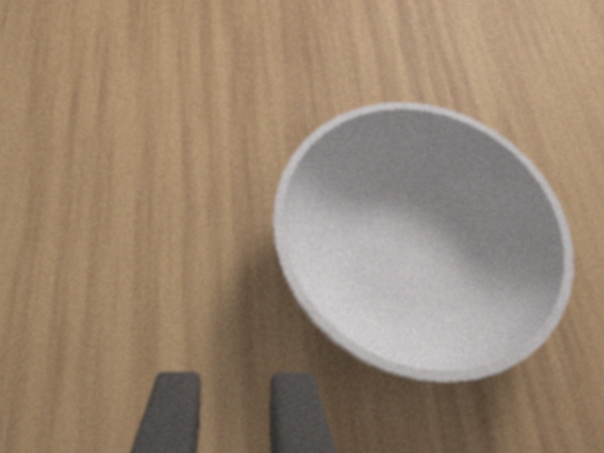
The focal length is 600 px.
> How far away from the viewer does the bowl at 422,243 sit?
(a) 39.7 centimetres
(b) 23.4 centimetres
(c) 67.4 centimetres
b
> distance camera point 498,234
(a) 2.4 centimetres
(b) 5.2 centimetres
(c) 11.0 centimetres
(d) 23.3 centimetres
d
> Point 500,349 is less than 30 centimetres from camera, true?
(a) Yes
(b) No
a
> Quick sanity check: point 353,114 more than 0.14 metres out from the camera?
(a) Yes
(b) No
a
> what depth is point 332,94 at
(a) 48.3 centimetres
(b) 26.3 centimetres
b
